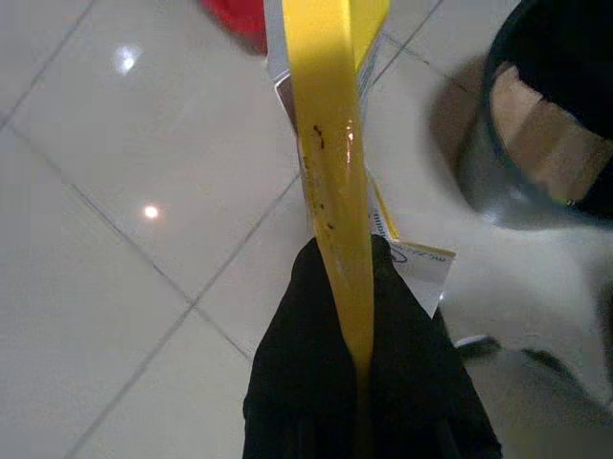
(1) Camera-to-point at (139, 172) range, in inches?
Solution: ~26.5 inches.
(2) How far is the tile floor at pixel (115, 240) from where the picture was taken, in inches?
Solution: ~26.5 inches.
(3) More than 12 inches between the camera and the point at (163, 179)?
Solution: Yes.
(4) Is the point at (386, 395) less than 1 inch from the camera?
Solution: No.
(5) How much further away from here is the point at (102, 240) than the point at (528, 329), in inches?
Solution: ~4.9 inches.
